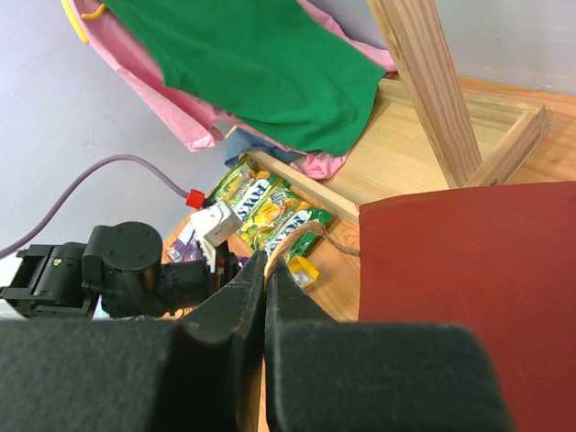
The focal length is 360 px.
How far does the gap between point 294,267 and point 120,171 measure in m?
0.477

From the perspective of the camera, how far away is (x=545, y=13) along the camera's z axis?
408mm

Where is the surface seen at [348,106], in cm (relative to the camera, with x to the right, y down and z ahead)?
(10.7, -19.5, 63.6)

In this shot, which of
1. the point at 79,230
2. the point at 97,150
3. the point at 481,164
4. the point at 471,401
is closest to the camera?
the point at 471,401

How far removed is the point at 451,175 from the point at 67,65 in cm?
68.3

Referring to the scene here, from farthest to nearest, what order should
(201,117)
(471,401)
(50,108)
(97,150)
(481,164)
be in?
(97,150) → (50,108) → (201,117) → (481,164) → (471,401)

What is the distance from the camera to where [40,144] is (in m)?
0.684

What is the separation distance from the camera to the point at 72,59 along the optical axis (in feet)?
2.121

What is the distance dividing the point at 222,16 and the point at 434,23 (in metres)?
0.422

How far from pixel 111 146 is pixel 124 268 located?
51.3cm

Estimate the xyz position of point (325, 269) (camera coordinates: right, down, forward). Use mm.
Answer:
(56, 81, 544)

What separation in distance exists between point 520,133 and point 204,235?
387 mm

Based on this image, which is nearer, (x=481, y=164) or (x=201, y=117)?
(x=481, y=164)

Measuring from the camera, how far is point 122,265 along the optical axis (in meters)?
0.330

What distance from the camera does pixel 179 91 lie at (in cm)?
57.2

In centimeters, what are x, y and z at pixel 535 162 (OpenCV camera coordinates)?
(31.1, -6.7, 44.7)

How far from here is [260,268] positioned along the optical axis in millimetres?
120

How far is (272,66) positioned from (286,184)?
0.701 ft

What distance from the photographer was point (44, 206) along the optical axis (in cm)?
73.8

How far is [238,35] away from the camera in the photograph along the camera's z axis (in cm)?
61.5

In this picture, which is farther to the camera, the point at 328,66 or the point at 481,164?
the point at 328,66

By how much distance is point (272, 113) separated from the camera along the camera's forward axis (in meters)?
0.622

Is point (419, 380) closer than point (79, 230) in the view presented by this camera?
Yes
